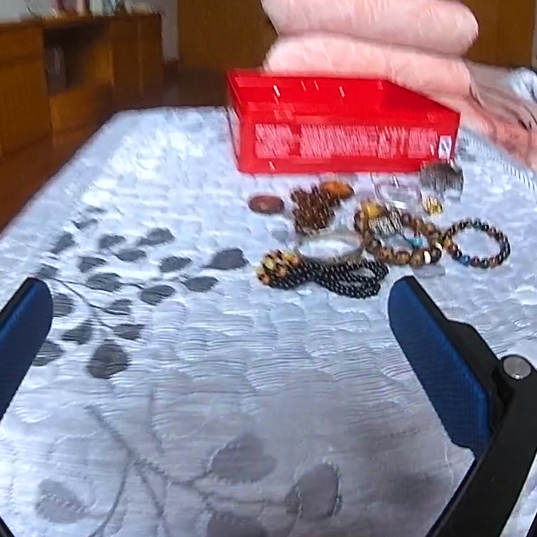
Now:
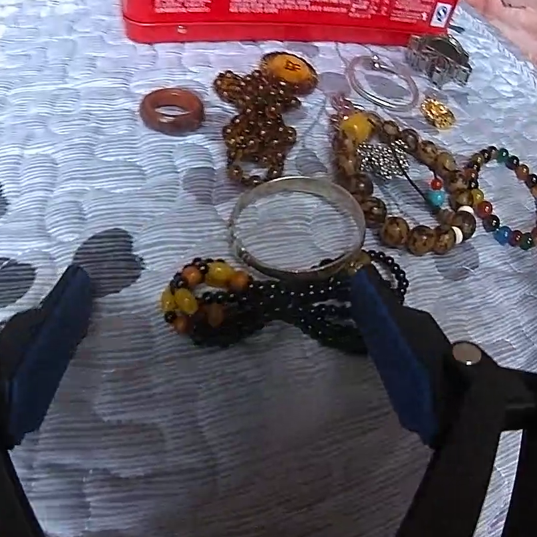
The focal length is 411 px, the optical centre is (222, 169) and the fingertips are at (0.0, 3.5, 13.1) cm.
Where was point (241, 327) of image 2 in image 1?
[295, 281]
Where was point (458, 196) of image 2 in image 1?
[433, 241]
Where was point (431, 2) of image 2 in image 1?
[435, 139]
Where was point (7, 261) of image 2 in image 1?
[175, 257]
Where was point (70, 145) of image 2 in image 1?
[209, 217]
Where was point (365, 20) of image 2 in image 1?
[390, 159]
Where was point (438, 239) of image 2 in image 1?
[412, 257]
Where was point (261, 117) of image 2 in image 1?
[315, 207]
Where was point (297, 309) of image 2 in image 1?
[324, 277]
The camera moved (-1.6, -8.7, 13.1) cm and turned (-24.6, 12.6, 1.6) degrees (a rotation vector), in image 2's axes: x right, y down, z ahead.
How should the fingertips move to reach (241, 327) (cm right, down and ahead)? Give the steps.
Match in image 1: (295, 281)
Lens distortion: small
Corrected for the turn = (295, 281) rotated by (24.6, -12.6, -1.6) degrees = (202, 100)
Disparity in y = 100 − 327 = -227 px
Pixels from centre = 100 − 169 = -69 px
Depth = (focal length × move down − pixels from centre × move ahead) / disparity = (411 × (-8.7) − (-69) × 13.1) / (-227) = (-3575.7 − (-903.9)) / (-227) = -2671.8 / (-227) = 11.8 cm
Right of the camera ≈ 0.6 cm
Down from the camera ≈ 4.8 cm
Offset = (right, down, depth) − fingertips = (0.6, 4.8, 11.8) − (0.0, 3.5, 13.1) = (0.6, 1.3, -1.3) cm
Between the fingers? yes
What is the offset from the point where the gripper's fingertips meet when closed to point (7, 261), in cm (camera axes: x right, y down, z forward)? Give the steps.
Match in image 1: (175, 257)
Lens distortion: noticeable, but triangulation still works here
Corrected for the turn = (175, 257) rotated by (24.6, -12.6, -1.6) degrees = (78, 80)
Disparity in y = 80 − 261 = -181 px
Pixels from centre = 80 − 169 = -89 px
Depth = (focal length × move down − pixels from centre × move ahead) / disparity = (411 × (-8.7) − (-89) × 13.1) / (-181) = (-3575.7 − (-1165.9)) / (-181) = -2409.8 / (-181) = 13.3 cm
Right of the camera ≈ -7.9 cm
Down from the camera ≈ 3.4 cm
Offset = (right, down, depth) − fingertips = (-7.9, 3.4, 13.3) − (0.0, 3.5, 13.1) = (-7.9, -0.1, 0.2) cm
Between the fingers? no
